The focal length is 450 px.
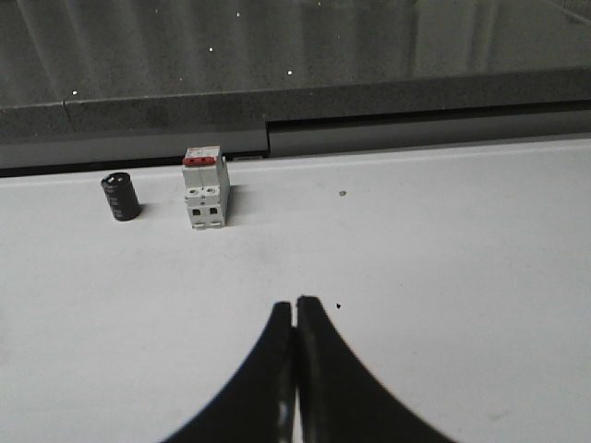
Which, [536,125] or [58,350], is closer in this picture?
[58,350]

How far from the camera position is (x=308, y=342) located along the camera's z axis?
90 millimetres

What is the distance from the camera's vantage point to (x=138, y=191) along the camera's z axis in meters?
0.539

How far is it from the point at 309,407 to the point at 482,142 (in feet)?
1.900

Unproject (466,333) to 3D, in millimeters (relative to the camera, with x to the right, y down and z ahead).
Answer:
(136, 96, 357)

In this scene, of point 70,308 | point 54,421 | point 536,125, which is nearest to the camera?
point 54,421

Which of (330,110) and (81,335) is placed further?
(330,110)

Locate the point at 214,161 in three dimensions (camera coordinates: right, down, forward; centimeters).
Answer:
(-7.9, -5.0, 45.9)

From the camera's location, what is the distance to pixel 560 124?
586 millimetres

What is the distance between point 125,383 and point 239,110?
12.60 inches

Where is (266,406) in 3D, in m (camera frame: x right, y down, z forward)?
(-0.004, 0.030, 0.069)

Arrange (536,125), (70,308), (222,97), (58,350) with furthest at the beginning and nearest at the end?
1. (536,125)
2. (222,97)
3. (70,308)
4. (58,350)

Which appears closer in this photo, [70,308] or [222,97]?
[70,308]

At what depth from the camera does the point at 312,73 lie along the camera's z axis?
55.8 cm

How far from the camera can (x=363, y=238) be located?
0.455 m

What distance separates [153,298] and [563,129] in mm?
540

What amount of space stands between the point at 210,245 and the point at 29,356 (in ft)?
0.580

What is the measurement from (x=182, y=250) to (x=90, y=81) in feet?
0.873

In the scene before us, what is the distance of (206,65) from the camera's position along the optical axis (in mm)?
594

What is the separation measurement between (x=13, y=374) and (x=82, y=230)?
171mm

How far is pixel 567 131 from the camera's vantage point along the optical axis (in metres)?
0.594

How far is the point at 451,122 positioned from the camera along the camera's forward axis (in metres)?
0.576

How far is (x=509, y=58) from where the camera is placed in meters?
0.560
